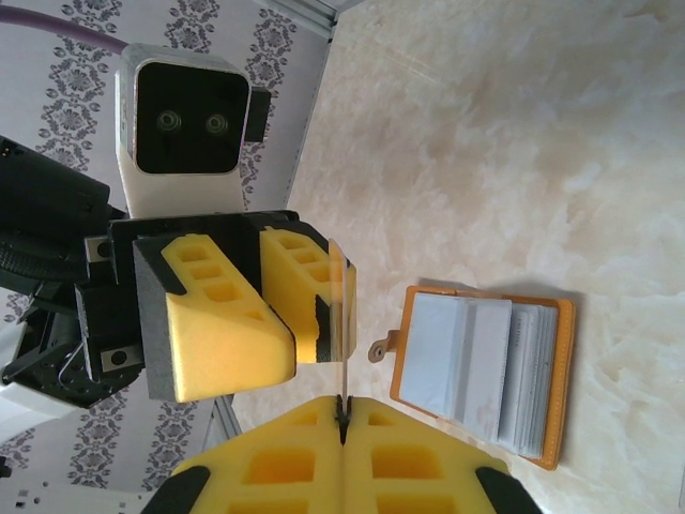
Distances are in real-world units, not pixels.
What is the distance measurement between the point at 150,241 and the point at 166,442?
0.843 metres

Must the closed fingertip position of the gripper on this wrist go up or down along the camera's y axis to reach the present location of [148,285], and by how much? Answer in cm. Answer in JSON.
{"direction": "up", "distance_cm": 2.8}

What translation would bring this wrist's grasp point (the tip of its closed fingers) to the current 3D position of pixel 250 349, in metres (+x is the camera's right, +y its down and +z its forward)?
(-0.027, -0.010, 0.026)

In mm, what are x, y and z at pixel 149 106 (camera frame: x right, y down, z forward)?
(-68, -54, 146)

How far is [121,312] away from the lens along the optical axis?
166mm

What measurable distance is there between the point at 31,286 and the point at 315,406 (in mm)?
214

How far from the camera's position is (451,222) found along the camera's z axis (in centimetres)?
37.3

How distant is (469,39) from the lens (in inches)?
15.52

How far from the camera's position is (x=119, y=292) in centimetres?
16.4

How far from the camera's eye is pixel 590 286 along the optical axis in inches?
10.15

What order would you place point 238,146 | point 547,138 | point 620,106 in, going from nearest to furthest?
point 238,146 → point 620,106 → point 547,138

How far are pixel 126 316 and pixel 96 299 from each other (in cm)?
1.3

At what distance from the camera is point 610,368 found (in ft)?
0.784

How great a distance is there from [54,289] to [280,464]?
0.217 m

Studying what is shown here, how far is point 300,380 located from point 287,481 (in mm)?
508

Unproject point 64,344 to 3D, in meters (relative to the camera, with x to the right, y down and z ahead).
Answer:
(-0.161, 0.048, 0.242)

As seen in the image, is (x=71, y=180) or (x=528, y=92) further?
(x=528, y=92)

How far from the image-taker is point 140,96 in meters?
0.143

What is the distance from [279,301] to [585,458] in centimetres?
20.9

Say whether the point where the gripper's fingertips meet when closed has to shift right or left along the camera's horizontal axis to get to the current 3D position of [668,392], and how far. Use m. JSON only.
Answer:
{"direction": "right", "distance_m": 0.167}

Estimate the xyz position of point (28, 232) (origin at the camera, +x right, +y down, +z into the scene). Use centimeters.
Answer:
(-15.0, -1.4, 19.9)

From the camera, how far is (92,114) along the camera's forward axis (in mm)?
647

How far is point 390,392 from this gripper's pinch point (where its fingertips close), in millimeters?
306

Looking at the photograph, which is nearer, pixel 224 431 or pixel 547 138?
pixel 547 138

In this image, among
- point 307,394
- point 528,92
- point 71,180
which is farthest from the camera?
point 307,394

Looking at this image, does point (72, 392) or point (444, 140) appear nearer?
point (72, 392)

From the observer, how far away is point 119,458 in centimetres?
80.8
